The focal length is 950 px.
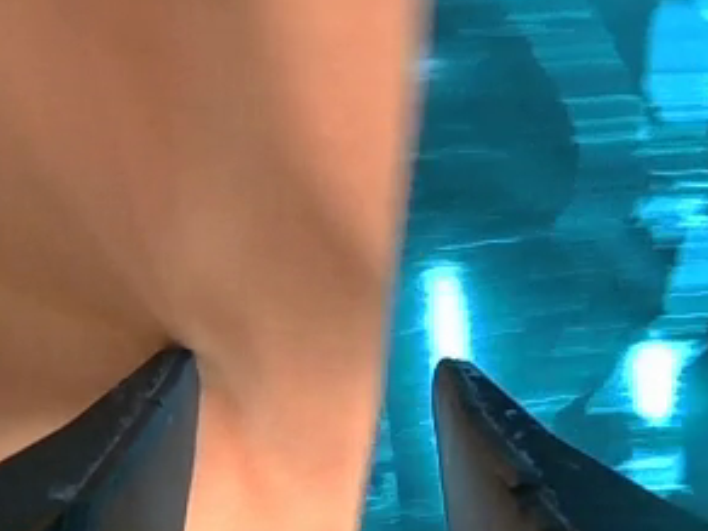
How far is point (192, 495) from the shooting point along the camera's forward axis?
0.17 metres

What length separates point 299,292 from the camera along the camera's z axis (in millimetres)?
160

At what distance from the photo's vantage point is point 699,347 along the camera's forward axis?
0.22 metres

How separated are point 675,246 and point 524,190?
4.7 cm

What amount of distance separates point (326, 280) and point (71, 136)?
0.166 ft

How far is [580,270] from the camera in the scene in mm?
190

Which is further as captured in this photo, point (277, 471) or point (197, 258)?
point (277, 471)

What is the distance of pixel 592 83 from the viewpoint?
0.17 m

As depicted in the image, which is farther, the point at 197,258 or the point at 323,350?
the point at 323,350

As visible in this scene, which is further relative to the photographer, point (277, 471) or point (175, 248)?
point (277, 471)

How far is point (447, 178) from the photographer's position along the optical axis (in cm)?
16.3

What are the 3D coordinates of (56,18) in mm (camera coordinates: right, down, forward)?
(-39, -32, 122)

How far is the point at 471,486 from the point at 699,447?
0.14m

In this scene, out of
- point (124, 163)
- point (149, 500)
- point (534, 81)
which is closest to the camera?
point (149, 500)

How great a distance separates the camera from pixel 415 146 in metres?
0.16

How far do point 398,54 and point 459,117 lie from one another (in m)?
0.02

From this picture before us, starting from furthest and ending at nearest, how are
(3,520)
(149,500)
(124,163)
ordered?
(124,163), (149,500), (3,520)

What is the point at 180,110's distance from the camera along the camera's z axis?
0.443ft

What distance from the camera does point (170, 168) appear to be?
0.14 m

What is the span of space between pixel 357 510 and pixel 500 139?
0.08 meters

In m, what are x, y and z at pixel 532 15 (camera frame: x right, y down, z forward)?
(0.029, -0.041, 0.154)

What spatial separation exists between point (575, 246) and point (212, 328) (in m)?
0.07

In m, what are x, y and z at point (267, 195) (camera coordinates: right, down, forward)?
(-0.014, -0.011, 0.148)
